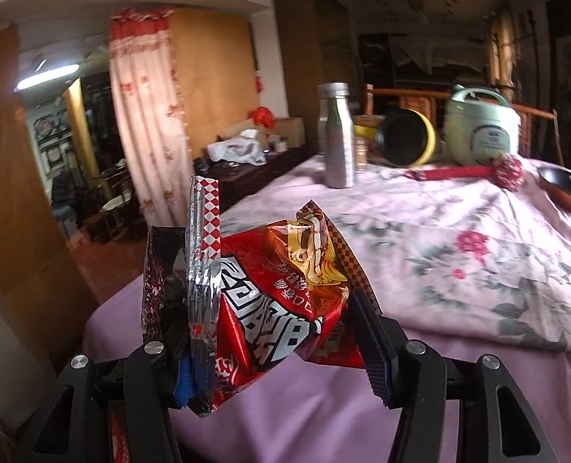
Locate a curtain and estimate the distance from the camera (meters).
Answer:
(150, 131), 1.563 meters

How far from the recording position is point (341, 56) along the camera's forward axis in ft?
8.411

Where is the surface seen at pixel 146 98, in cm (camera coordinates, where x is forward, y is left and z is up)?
(146.3, 93.0, 88.5)

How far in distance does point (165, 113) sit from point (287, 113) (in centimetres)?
132.4

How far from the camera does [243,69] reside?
2261 mm

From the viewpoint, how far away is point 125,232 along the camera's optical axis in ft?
9.165

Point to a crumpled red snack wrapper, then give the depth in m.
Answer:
(281,297), 0.095 m

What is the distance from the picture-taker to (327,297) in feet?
0.337

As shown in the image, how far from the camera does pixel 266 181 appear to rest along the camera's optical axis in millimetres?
2111

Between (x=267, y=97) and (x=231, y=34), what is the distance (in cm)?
78.7

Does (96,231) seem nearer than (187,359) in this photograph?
No

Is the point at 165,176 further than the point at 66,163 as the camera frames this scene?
No

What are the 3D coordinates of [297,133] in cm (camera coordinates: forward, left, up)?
(238.2, -11.3, 91.4)

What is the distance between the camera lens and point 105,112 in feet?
9.787

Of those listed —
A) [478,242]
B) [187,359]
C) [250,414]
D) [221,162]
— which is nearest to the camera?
[187,359]

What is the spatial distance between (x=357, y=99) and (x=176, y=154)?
2.170 metres

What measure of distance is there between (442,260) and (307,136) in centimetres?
245.2

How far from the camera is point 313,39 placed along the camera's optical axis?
2.023 meters

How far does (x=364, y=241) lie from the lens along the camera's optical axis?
1.180ft
